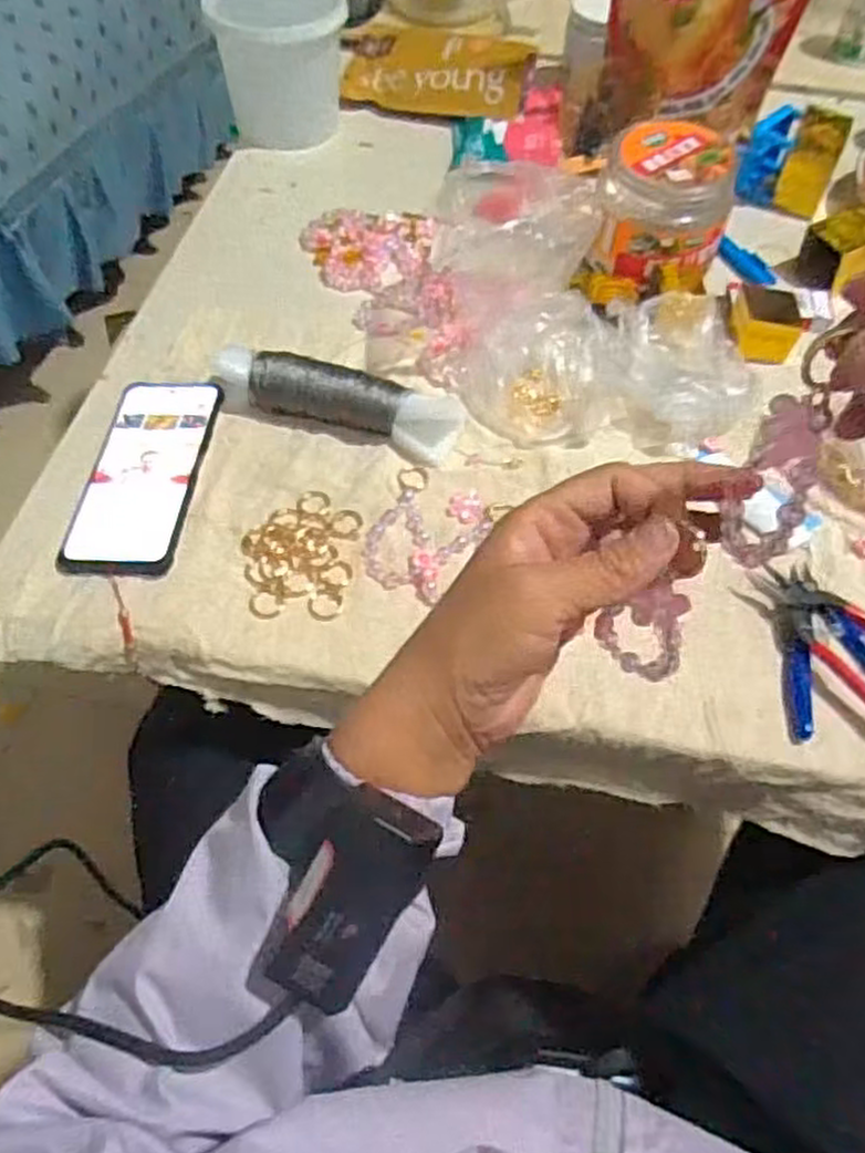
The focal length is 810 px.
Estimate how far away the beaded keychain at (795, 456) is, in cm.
28.4
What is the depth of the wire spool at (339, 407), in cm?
59.3
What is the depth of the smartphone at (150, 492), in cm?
55.9
